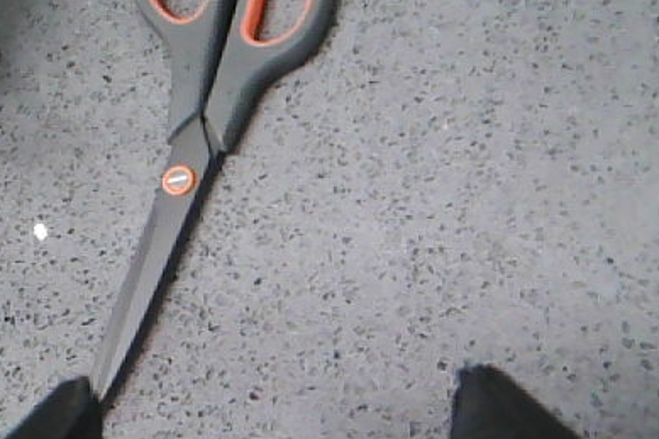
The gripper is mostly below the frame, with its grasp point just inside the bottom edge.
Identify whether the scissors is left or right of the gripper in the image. Left, I think.
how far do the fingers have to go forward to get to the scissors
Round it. About 0.19 metres along the axis.
